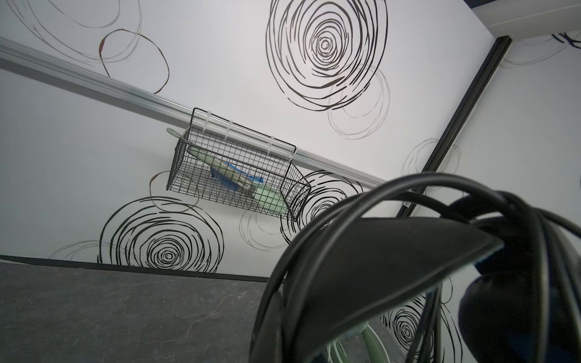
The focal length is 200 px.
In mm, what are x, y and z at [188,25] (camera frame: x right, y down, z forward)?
(-208, -310, 422)

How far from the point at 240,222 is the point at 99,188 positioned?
35.7 centimetres

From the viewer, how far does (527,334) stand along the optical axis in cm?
11.0

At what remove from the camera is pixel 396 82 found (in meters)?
0.59

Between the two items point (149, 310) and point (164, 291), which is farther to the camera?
point (164, 291)

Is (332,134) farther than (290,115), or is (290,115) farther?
(332,134)

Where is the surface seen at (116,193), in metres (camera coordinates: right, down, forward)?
(-0.434, 0.021, 0.510)

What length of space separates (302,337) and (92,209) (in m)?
0.66

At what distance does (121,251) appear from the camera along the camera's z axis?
55.5 centimetres

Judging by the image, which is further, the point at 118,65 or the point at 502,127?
the point at 502,127

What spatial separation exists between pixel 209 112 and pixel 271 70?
0.18m

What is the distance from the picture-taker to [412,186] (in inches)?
3.60

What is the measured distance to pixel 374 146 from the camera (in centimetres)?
65.8

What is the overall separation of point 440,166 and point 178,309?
919mm

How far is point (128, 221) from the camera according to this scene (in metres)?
0.54

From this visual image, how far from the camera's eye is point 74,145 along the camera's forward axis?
452mm

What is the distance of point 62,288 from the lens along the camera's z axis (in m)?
0.44
